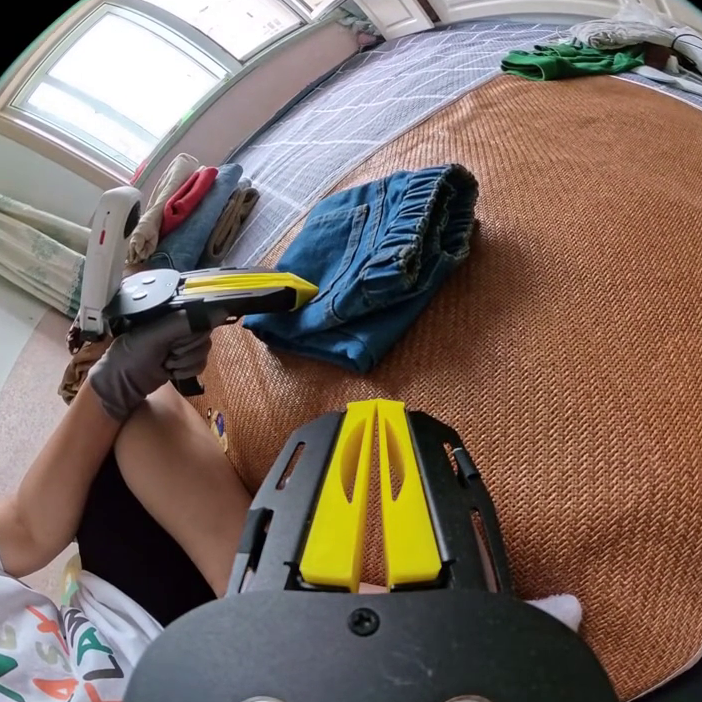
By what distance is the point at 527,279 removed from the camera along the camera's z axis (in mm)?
185

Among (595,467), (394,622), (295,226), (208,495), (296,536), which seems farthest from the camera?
(295,226)

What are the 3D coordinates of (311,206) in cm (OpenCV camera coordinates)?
(-6.8, -23.9, 44.4)

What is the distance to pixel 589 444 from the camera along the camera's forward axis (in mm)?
114

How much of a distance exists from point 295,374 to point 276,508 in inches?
8.62

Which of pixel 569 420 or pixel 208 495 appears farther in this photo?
pixel 208 495

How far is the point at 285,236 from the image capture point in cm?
44.3

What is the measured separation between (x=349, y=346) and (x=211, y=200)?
58.3 cm

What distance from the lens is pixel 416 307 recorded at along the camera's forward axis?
0.216 m

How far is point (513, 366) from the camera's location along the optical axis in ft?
0.529

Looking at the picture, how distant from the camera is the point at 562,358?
144 mm

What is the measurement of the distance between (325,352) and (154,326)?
0.491 ft

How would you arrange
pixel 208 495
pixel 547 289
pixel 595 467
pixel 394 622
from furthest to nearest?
1. pixel 208 495
2. pixel 547 289
3. pixel 595 467
4. pixel 394 622

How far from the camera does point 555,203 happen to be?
0.198 meters

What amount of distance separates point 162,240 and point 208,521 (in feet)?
1.866

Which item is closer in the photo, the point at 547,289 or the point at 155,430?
the point at 547,289

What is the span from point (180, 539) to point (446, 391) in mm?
276

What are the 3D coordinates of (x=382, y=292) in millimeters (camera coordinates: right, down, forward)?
(21, -41, 195)

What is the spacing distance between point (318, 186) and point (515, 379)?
0.477 metres

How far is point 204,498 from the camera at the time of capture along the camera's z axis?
0.219m

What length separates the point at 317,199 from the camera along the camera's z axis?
443 mm

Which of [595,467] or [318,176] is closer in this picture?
[595,467]

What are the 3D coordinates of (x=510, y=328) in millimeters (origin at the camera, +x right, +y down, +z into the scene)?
(108, -19, 175)
